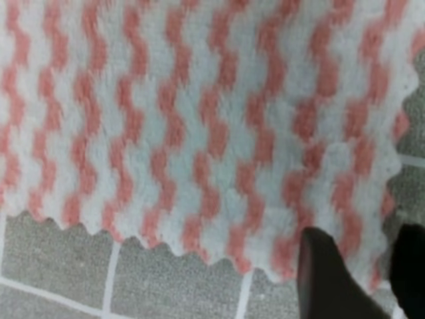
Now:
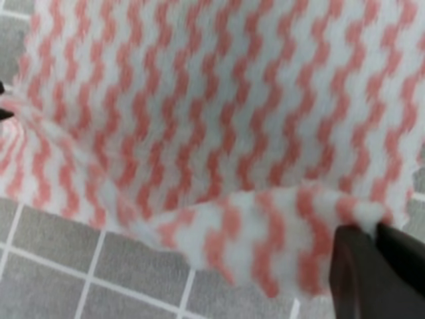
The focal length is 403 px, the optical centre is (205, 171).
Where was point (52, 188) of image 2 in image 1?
out of view
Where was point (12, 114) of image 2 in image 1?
out of view
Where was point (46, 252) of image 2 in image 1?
out of view
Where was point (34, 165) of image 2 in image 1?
out of view
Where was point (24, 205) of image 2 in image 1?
out of view
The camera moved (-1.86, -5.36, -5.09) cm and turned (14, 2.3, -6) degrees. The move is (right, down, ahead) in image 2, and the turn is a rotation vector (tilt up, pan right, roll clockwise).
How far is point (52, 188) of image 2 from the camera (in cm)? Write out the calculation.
In image 1: out of view, so can't triangulate
Depth ≈ 18.2 cm
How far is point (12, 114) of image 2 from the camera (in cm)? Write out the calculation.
In image 1: out of view, so can't triangulate
Depth ≈ 19.6 cm
